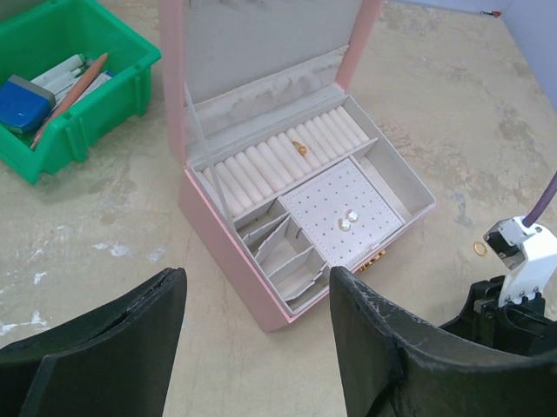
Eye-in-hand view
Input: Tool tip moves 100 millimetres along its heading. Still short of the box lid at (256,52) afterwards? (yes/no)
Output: Yes
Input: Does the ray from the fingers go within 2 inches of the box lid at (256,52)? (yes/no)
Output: Yes
